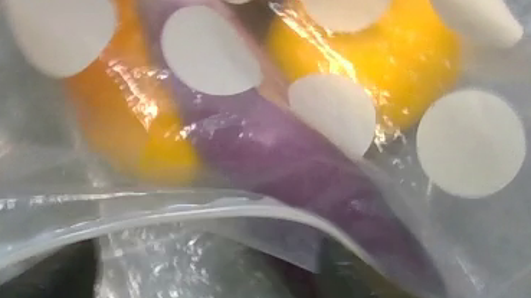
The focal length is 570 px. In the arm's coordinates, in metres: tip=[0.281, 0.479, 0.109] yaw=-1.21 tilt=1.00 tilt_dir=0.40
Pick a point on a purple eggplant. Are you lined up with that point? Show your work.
Purple eggplant: pixel (251, 140)
Where the gripper would land if lowered straight down: (224, 253)
Offset right in the picture ≈ 0.013 m
Offset up in the picture ≈ 0.031 m
Picture right, in the arm's axes = (cos(yaw), sin(yaw)) = (cos(-1.21), sin(-1.21)) = (0.353, -0.936)
Picture up, in the arm's axes = (-sin(yaw), cos(yaw)) = (0.936, 0.353)
Move = offset right × picture right + offset up × picture up = 0.013 × (0.353, -0.936) + 0.031 × (0.936, 0.353) = (0.034, -0.001) m
Goal = tip + move = (0.281, 0.479) + (0.034, -0.001) = (0.315, 0.478) m
Length of the move = √(0.034² + (-0.001)²) = 0.034 m
Lined up (within 0.02 m)? 0.034 ≥ 0.02, so no
